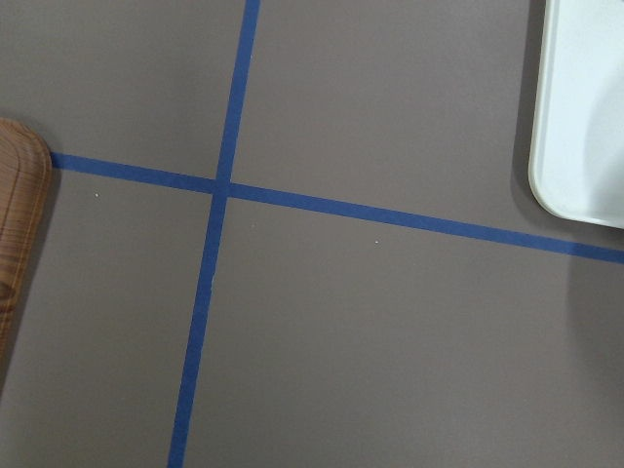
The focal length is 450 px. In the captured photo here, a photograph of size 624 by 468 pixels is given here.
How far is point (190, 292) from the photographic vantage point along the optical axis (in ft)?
0.994

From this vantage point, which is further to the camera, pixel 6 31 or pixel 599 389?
pixel 599 389

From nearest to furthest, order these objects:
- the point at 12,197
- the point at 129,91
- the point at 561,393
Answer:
the point at 12,197 → the point at 129,91 → the point at 561,393

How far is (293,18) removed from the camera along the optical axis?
323mm

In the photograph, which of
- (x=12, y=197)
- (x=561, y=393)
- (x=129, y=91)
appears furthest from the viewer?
(x=561, y=393)

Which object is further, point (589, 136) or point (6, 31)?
point (589, 136)

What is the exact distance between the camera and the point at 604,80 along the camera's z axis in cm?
34.8

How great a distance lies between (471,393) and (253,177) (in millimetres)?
216

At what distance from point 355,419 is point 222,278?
0.133m

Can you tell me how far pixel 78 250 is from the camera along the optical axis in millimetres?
296

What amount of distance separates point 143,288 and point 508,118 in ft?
0.942

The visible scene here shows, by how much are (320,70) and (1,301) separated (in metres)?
0.260

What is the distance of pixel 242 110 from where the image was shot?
1.032 ft

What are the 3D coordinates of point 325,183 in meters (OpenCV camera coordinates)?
(0.009, -0.037, 0.319)

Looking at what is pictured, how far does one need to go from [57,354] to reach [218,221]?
133 mm

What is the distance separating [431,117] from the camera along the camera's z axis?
13.02 inches

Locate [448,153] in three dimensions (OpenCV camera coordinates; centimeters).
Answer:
(9.9, -6.1, 33.0)

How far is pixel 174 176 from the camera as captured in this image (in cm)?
30.6

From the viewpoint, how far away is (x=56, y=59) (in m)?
0.301

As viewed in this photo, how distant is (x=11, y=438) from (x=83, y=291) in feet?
0.332

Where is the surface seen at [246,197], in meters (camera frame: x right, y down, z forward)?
(-0.046, -0.027, 0.311)

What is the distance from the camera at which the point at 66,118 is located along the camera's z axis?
300 millimetres

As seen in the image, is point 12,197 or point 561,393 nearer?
point 12,197
